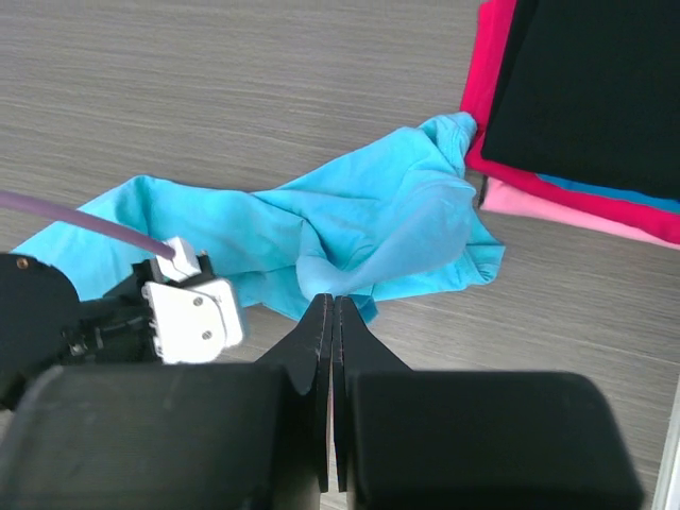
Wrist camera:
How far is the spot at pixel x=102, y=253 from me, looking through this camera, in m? Roughly 0.404 meters from the viewpoint.
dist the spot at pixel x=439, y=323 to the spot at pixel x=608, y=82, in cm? Best guess: 21.8 centimeters.
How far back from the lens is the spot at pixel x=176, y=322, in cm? The spot at pixel x=176, y=322 sits about 23.7 centimeters away.
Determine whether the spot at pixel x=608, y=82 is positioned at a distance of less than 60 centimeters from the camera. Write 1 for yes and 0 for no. 1
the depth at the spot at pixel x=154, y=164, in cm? The spot at pixel x=154, y=164 sits about 43.6 centimeters away.
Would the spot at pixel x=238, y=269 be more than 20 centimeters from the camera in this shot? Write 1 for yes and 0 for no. 1
